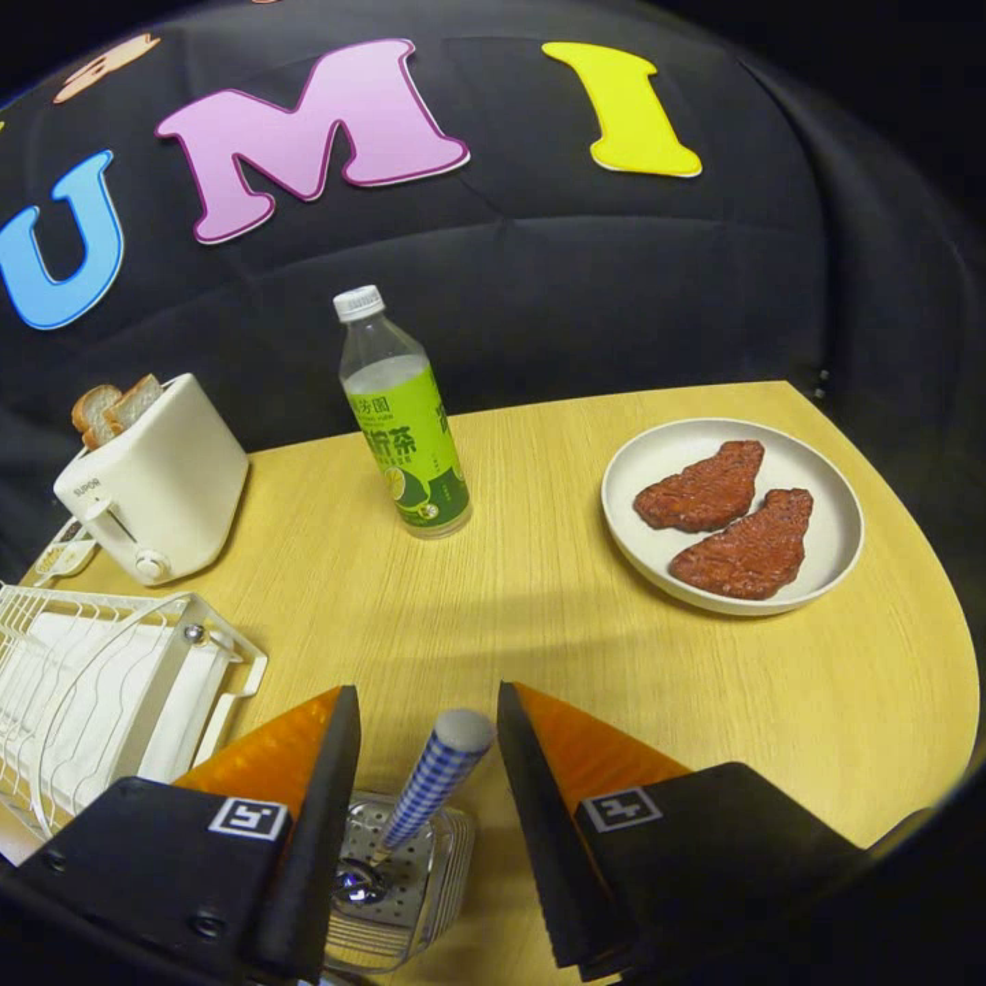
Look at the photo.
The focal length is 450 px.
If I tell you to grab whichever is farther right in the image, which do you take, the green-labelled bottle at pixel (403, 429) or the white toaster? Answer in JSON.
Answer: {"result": "the green-labelled bottle"}
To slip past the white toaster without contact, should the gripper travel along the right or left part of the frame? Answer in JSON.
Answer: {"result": "right"}
